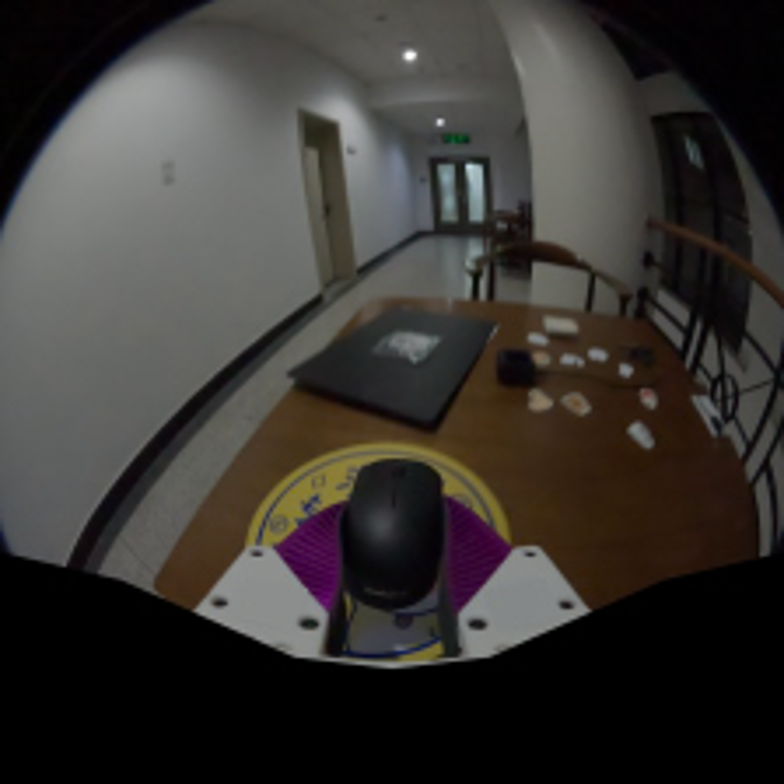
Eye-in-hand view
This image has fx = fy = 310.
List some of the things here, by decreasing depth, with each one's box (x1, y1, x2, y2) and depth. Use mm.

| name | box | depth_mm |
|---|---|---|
| wooden chair | [466, 242, 634, 315] | 1090 |
| small white piece | [542, 315, 578, 336] | 496 |
| beige piece | [532, 350, 550, 368] | 439 |
| small white piece | [588, 346, 609, 364] | 438 |
| black laptop | [290, 308, 497, 427] | 429 |
| small black box | [497, 350, 536, 385] | 379 |
| beige piece | [528, 388, 553, 413] | 358 |
| beige piece | [560, 392, 592, 416] | 351 |
| small white piece | [640, 388, 658, 410] | 334 |
| small white piece | [626, 420, 654, 452] | 286 |
| yellow round mouse pad | [245, 441, 511, 662] | 283 |

